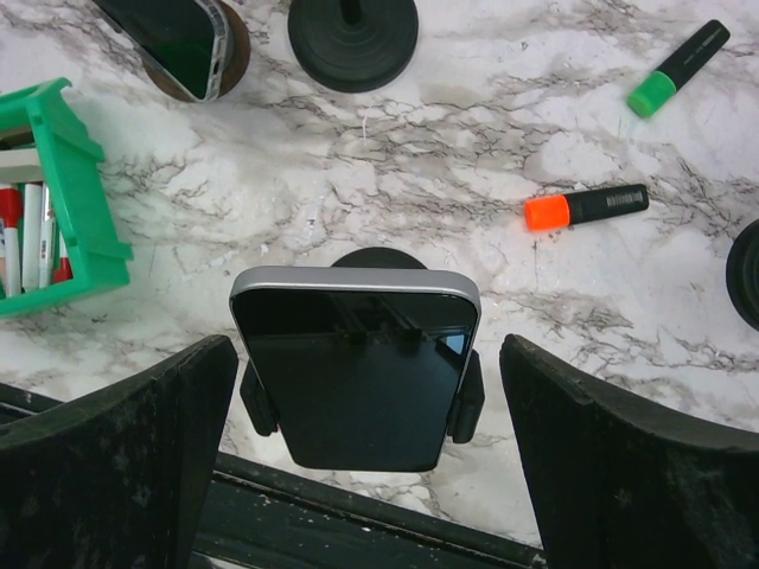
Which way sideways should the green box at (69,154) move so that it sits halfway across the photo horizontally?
right

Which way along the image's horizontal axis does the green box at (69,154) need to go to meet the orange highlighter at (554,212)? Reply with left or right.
right

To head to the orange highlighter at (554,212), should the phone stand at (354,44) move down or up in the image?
down

